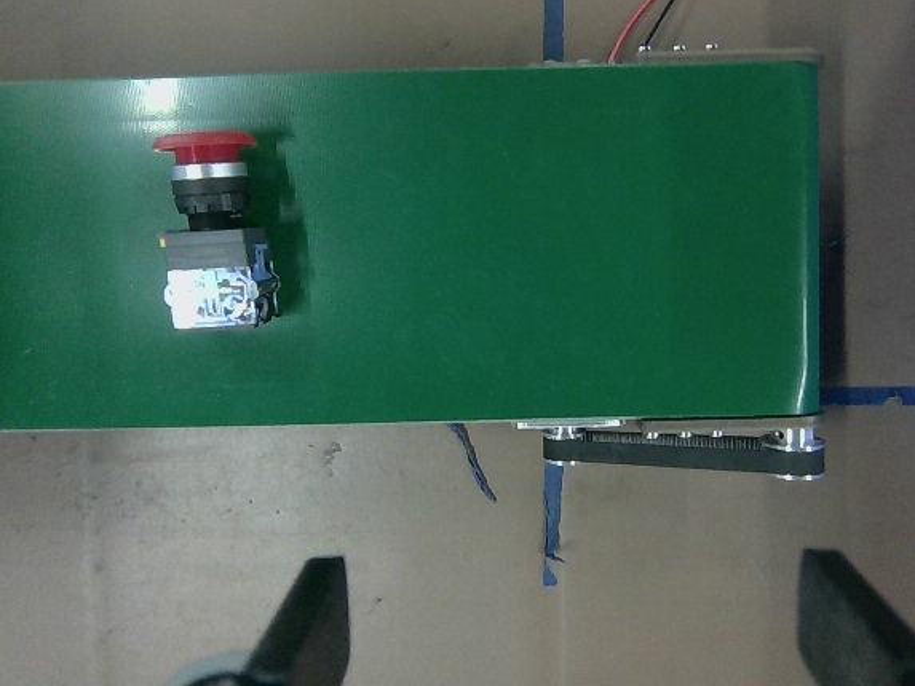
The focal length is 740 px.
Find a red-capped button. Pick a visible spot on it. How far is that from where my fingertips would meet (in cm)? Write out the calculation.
Where the fingertips would meet: at (568, 570), depth ≈ 16.0 cm
Red-capped button: at (217, 144), depth ≈ 30.4 cm
Forward = object depth - fingertip depth = 30.4 - 16.0 = 14.4 cm
Right of the fingertips ≈ -13.3 cm
Down from the fingertips ≈ -12.3 cm
Straight-line distance = √(forward² + right² + down²) = √(14.4² + (-13.3)² + (-12.3)²) = 23.1 cm
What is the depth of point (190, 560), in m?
0.40
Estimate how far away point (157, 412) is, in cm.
32.4
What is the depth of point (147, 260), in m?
0.32
